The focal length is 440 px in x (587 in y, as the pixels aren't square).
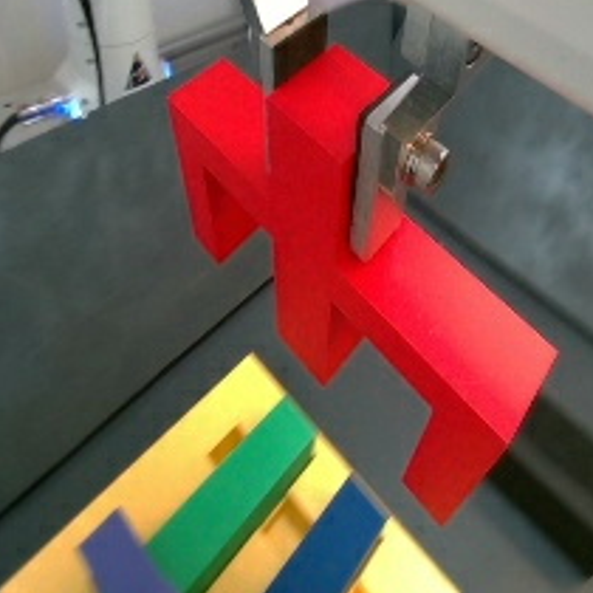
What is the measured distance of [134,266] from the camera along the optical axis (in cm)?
45.0

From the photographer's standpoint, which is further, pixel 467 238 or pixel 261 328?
pixel 467 238

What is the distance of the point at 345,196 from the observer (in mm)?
125

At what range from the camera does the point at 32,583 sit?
308 millimetres

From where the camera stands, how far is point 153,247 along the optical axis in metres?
0.463

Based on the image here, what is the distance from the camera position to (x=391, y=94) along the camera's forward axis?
0.110 meters

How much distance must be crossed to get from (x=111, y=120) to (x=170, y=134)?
6.1 centimetres

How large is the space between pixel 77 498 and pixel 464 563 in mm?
347

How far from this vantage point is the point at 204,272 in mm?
496

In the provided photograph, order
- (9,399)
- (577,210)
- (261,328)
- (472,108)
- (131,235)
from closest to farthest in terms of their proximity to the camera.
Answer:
(9,399) → (131,235) → (261,328) → (577,210) → (472,108)

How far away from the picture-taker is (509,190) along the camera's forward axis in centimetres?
60.6

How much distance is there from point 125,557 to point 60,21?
2.550 ft

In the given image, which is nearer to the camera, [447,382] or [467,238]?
[447,382]

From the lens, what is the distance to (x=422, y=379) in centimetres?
13.2

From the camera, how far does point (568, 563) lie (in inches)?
15.78

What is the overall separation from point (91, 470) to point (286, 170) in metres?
0.364

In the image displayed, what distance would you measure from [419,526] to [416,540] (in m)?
0.011

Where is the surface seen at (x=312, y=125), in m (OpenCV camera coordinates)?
(0.004, -0.036, 0.122)

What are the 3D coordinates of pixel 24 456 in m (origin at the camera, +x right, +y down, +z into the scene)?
(-0.238, 0.105, 0.389)

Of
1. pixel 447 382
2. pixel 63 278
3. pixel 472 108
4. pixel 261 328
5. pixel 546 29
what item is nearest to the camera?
pixel 546 29

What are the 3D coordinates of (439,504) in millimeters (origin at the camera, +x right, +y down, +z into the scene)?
(50, 55, 156)

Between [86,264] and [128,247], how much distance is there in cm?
4.2

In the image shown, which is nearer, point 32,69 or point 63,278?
point 63,278
